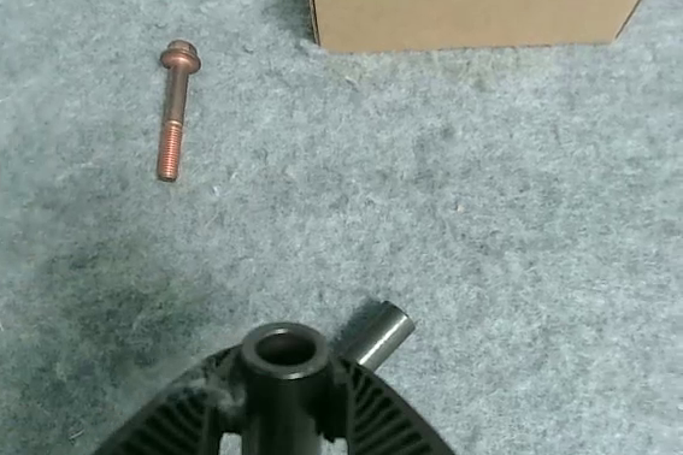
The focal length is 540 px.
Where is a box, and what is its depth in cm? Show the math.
Pixel: (478, 15)
Edge pixels: (311, 13), (633, 13)
Span in the image = 633 − 311 = 322 px
Actual span ≈ 15.7 cm
Depth = focal length × actual span ÷ span in the image = 540 × 15.7 ÷ 322 = 26.3 cm
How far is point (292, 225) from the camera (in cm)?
25.8
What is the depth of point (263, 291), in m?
0.247
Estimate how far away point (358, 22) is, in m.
0.274
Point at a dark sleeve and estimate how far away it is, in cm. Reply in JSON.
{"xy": [282, 413], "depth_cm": 11.3}
